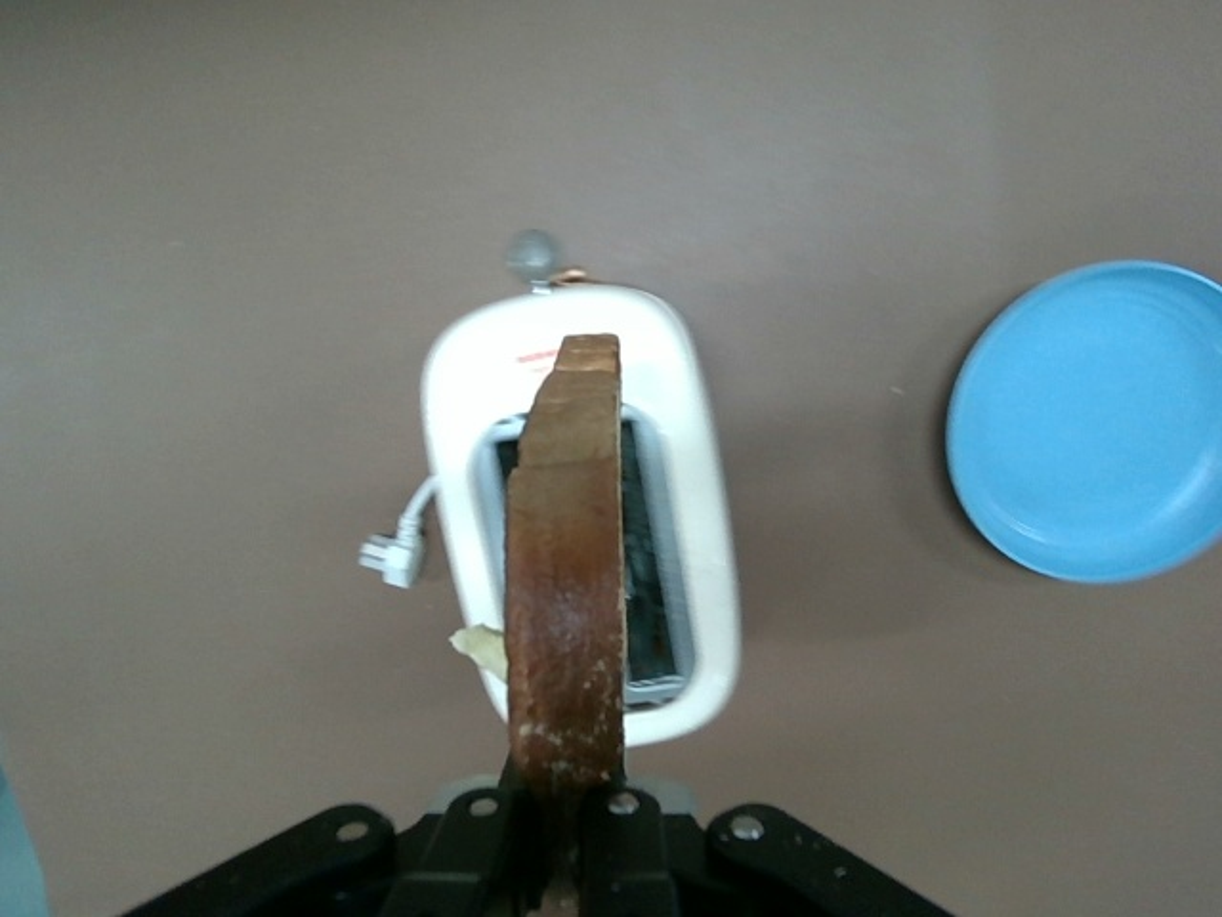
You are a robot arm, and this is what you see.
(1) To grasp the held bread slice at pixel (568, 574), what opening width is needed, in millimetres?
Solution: 20 mm
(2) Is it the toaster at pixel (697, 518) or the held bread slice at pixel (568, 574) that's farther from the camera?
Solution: The toaster
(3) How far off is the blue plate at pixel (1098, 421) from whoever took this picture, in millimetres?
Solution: 470 mm
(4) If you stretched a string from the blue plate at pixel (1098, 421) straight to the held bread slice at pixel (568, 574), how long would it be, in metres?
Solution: 0.472 m
